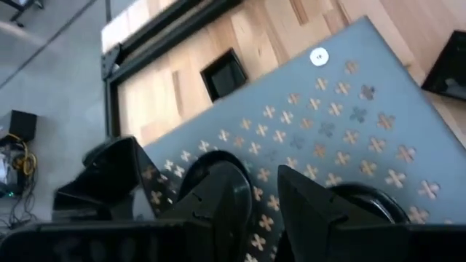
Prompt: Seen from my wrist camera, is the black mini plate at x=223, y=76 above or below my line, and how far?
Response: I'd say 15 millimetres up.

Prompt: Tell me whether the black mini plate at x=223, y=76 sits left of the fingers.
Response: yes

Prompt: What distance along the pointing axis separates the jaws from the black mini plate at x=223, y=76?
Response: Roughly 264 millimetres ahead of the tips.

